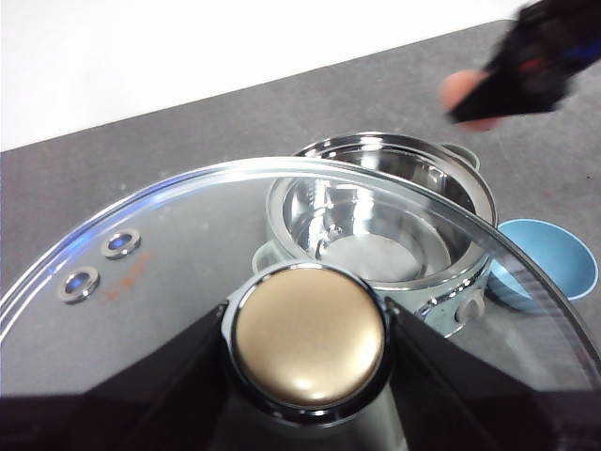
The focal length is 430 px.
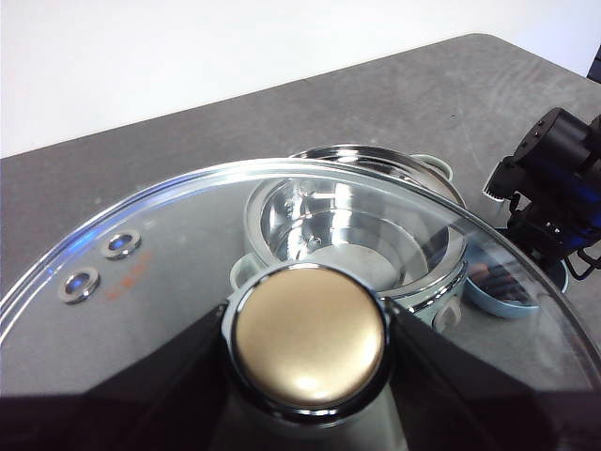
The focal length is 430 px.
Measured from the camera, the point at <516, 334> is 44.6 cm away.
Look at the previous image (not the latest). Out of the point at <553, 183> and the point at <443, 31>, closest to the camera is the point at <553, 183>.
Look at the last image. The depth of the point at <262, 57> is 88.7 cm.
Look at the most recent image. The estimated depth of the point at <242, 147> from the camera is 77.7 cm.
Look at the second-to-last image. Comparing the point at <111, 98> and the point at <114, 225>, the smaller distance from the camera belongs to the point at <114, 225>.
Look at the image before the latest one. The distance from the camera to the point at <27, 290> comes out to 15.9 cm.
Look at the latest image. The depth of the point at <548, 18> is 125.9 cm.
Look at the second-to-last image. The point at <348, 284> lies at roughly 11.3 cm from the camera.
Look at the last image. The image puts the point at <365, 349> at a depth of 10.0 cm.
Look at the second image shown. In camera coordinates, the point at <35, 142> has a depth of 76.6 cm.
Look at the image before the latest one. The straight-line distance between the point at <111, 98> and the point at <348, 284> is 81.0 cm.
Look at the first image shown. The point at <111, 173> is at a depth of 71.6 cm.
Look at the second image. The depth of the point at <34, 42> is 66.9 cm.
